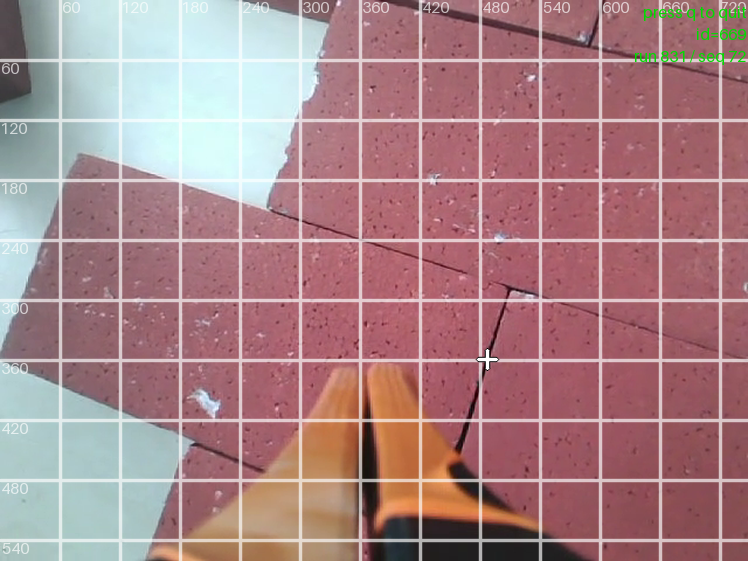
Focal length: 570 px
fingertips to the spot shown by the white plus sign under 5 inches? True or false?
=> False.
